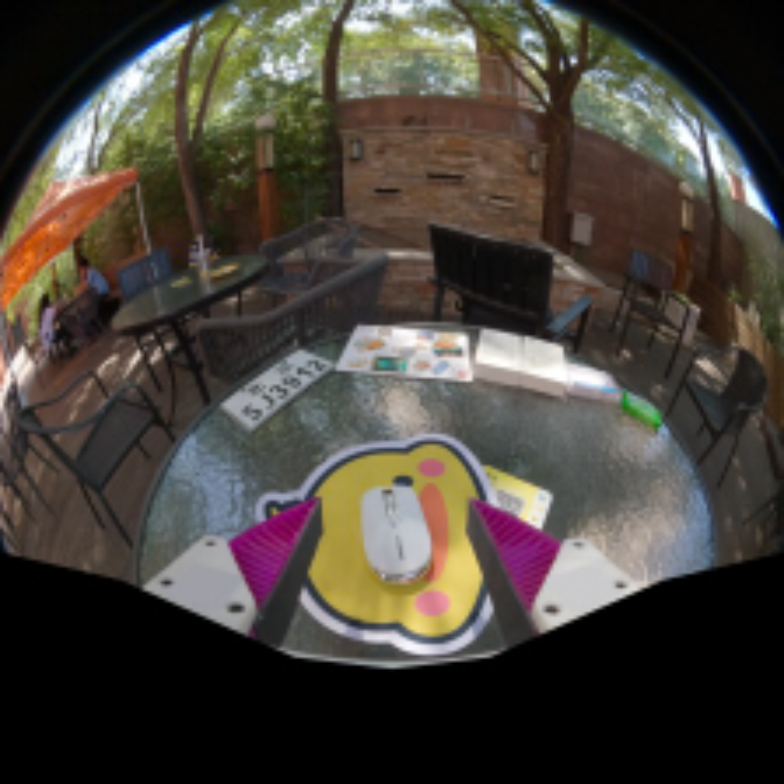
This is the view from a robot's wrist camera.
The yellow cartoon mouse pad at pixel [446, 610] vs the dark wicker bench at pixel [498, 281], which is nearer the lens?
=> the yellow cartoon mouse pad
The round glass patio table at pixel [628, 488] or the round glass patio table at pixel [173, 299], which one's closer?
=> the round glass patio table at pixel [628, 488]
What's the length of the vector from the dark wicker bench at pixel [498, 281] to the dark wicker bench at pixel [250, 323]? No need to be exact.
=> 75 centimeters
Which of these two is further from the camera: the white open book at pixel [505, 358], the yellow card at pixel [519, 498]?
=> the white open book
